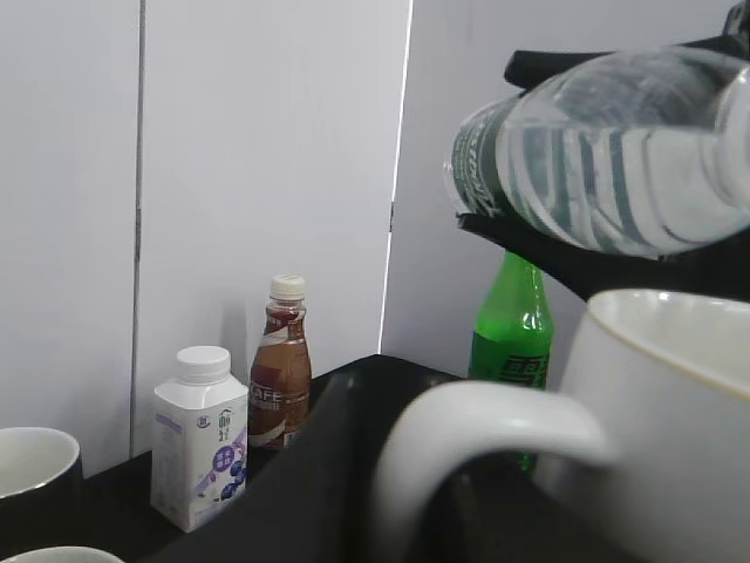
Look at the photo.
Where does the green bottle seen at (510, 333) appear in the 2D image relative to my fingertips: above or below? In the 2D image, the green bottle seen at (510, 333) is above the fingertips.
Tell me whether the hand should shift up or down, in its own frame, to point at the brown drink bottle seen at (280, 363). Move down.
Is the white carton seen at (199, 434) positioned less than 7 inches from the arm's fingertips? No
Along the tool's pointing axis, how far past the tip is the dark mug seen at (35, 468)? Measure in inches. Close to 7.5 inches.
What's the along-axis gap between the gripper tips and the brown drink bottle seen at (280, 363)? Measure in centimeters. Approximately 36.2 centimeters.
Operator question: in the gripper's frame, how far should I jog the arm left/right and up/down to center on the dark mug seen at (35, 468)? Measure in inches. The gripper should go 8.4 inches left and 6.8 inches down.
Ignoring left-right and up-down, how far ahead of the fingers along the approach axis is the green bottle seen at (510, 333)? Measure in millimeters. Looks like 297 millimeters.
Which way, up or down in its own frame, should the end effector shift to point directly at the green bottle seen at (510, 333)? Go down.
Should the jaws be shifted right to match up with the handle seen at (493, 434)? Yes
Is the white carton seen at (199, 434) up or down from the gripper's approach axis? It's down in the gripper's frame.
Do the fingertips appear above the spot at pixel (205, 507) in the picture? Yes.
